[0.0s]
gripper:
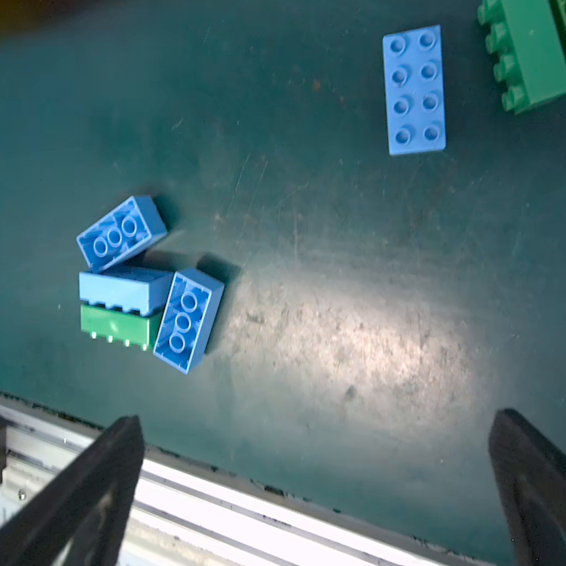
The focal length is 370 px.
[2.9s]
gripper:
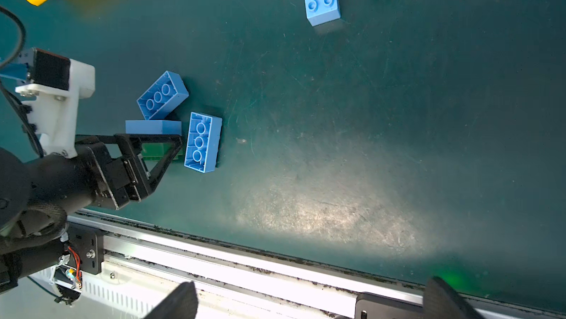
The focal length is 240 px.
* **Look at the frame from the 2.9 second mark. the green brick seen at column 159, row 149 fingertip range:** 28.3 cm
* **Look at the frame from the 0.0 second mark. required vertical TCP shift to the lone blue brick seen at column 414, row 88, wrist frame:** Up: 6.0 cm
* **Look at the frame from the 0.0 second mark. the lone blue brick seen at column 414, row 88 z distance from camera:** 21.0 cm
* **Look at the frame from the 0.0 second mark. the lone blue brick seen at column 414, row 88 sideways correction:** Right: 6.7 cm
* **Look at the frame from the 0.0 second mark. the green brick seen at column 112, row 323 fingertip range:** 22.9 cm
